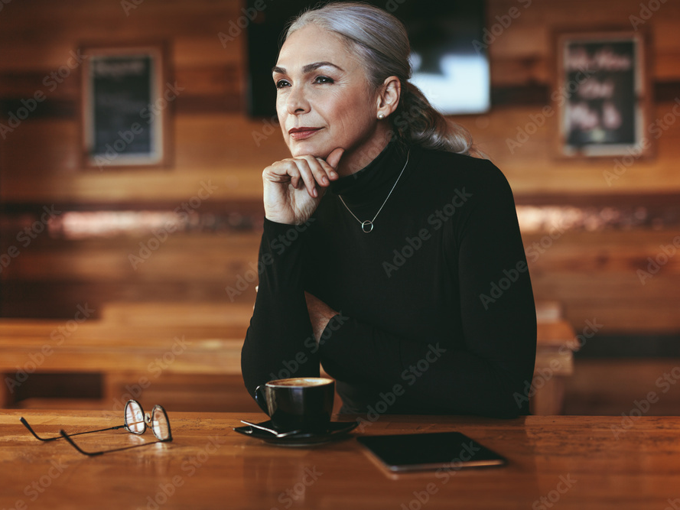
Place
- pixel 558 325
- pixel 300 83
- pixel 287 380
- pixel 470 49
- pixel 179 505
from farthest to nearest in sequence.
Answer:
pixel 470 49
pixel 558 325
pixel 300 83
pixel 287 380
pixel 179 505

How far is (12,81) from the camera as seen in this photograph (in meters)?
3.70

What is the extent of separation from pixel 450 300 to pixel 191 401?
2.61 m

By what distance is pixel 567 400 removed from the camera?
11.5 ft

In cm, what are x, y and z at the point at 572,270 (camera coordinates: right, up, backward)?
(127, -8, -349)

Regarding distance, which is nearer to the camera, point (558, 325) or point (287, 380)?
point (287, 380)

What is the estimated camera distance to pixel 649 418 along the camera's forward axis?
3.49 feet

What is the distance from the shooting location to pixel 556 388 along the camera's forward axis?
2.30 meters

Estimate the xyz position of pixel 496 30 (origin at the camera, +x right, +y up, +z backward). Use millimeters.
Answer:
(844, 1216, -3458)

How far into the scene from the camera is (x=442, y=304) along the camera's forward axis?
133cm

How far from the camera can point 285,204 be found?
1308 mm

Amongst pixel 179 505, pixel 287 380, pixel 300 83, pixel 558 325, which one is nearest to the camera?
pixel 179 505

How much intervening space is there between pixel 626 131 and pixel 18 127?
134 inches

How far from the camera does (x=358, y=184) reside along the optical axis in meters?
1.41

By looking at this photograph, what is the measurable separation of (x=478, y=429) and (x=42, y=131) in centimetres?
347

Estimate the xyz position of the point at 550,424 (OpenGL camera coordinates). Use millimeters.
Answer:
(341, -275, -1037)

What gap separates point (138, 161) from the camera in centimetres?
366

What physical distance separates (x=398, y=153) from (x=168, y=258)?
2.52m

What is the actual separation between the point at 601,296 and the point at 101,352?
101 inches

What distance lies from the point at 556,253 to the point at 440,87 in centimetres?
110

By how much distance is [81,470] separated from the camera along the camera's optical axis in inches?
32.7

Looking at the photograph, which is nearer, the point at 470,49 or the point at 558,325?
the point at 558,325
